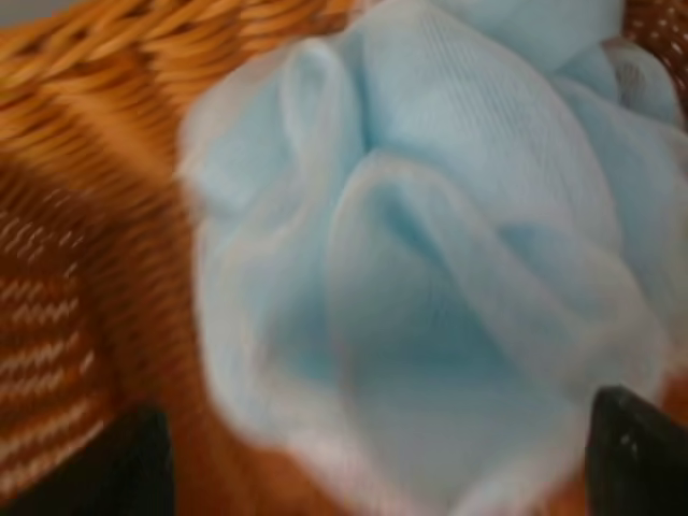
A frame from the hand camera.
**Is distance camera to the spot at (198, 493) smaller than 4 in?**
Nope.

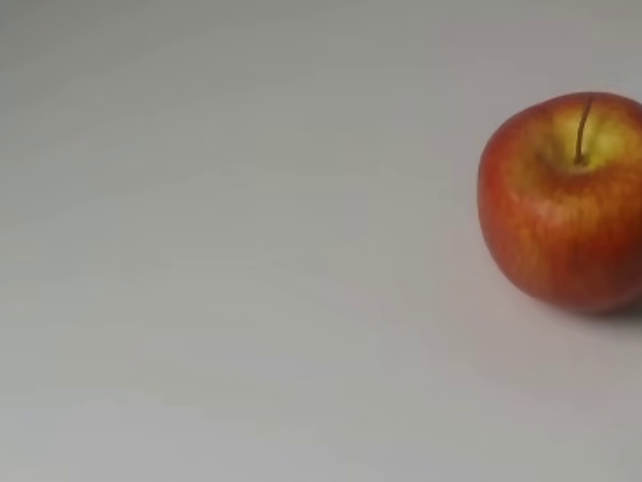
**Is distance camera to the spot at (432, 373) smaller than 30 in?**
Yep.

